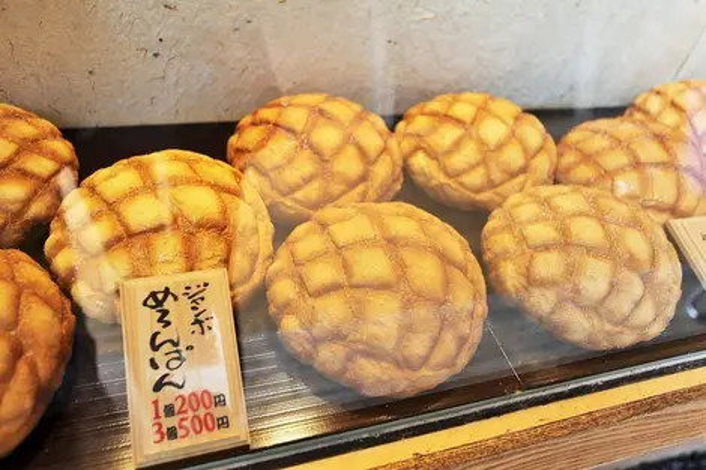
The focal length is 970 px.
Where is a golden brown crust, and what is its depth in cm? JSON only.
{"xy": [159, 228], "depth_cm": 46.9}
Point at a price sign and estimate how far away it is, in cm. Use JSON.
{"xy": [182, 367], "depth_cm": 43.4}
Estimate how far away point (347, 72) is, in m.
0.609
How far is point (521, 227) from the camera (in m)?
0.537
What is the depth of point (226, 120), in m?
0.614
